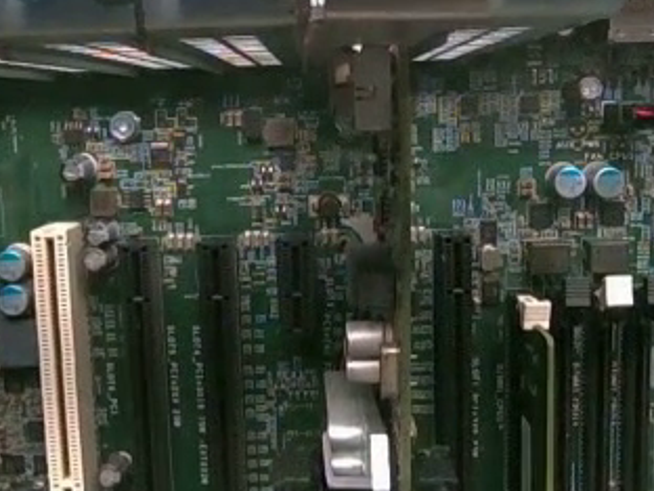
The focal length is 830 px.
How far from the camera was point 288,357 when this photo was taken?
223mm

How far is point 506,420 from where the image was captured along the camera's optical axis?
226mm

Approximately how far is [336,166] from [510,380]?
74mm

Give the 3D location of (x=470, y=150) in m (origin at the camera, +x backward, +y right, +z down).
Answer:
(-0.214, 0.037, -0.025)

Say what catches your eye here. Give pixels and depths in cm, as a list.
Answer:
- gpu (361,458): 14.8 cm
- green motherboard (214,198): 21.7 cm

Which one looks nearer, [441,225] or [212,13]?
[212,13]

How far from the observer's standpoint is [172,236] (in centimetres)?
21.8

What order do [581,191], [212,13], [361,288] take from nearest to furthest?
[212,13] < [361,288] < [581,191]

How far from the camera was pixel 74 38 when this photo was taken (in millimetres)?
108

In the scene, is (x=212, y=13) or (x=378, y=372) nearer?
(x=212, y=13)

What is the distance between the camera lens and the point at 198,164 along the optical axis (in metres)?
0.215

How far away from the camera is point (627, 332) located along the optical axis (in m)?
0.219

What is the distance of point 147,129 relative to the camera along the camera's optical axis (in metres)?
0.214

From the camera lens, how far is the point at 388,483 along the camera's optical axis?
147mm

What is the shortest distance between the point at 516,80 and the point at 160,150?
0.094m

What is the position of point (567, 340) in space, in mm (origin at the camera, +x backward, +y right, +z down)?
(-218, 63, 25)

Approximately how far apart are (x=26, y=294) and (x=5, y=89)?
0.054 metres

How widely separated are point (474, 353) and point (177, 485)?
3.51 inches
